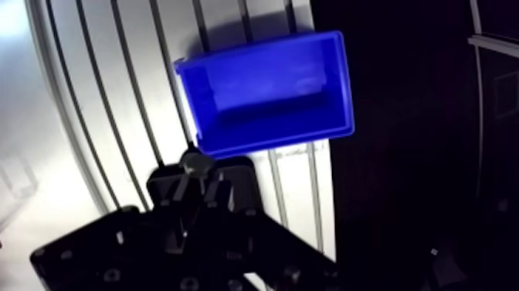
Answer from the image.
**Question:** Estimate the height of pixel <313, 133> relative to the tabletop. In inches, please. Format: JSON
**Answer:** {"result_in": 2.8}

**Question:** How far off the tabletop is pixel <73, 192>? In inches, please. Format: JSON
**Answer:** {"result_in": 0.0}

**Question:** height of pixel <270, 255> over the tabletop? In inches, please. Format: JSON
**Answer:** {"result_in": 10.3}

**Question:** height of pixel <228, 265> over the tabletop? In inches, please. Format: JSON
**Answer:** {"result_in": 10.9}

